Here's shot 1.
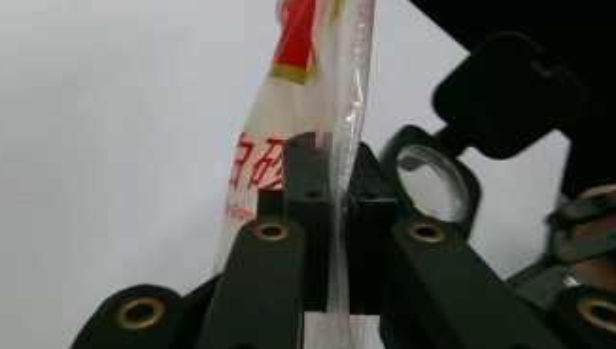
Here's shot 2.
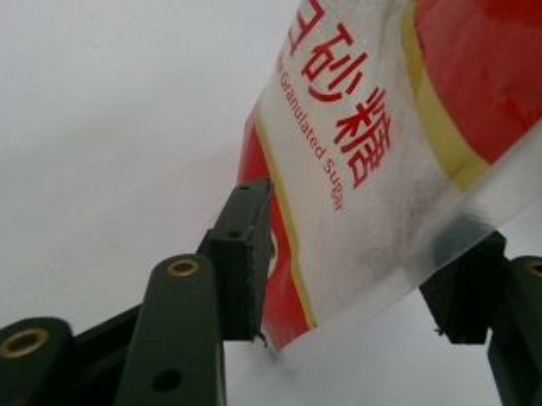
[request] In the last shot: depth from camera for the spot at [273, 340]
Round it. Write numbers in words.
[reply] Fourteen centimetres.
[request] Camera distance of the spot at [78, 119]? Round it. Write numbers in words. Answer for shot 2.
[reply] Twenty centimetres.
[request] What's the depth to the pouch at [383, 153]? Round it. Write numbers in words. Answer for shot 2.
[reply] Nine centimetres.
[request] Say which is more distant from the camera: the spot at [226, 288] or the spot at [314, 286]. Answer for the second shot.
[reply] The spot at [314, 286].
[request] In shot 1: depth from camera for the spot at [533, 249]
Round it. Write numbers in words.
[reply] Forty-two centimetres.
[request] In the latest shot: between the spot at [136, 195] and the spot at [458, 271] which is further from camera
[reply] The spot at [136, 195].
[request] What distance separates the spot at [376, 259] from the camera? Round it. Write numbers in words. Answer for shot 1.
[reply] Eight centimetres.
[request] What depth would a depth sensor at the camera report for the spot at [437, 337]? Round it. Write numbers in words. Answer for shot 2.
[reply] Nineteen centimetres.
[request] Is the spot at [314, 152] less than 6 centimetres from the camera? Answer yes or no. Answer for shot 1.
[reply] No.
